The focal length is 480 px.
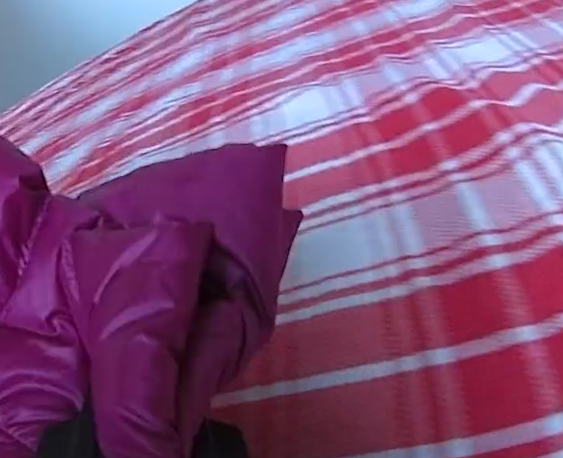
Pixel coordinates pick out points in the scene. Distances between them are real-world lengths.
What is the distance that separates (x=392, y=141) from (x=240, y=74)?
27.0 centimetres

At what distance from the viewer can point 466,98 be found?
309mm

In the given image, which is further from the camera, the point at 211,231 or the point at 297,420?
the point at 297,420

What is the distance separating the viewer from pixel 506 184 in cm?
23.6

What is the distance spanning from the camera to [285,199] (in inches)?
12.27

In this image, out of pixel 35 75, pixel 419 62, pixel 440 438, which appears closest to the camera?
pixel 440 438

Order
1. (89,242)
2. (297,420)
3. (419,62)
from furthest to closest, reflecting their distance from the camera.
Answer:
1. (419,62)
2. (297,420)
3. (89,242)

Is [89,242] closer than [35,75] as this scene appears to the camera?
Yes

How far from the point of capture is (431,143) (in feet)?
0.956

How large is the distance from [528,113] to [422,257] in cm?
12.9

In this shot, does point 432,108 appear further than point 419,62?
No

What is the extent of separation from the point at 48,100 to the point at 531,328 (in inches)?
44.79

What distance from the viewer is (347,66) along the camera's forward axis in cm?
42.0

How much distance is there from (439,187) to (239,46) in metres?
0.448

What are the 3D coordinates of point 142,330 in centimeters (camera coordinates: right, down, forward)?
(-3.1, 2.3, 10.4)

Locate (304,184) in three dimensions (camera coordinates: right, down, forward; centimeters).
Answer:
(1.6, -2.9, 31.7)

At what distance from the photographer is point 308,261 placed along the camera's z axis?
10.36 inches

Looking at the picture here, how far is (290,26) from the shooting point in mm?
599

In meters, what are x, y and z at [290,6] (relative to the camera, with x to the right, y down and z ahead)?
(0.033, -0.334, 0.678)

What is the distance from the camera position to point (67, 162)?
0.561 m

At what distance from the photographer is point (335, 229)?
27.4cm

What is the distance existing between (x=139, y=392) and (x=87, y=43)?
93.58 inches

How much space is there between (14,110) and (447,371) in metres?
1.402
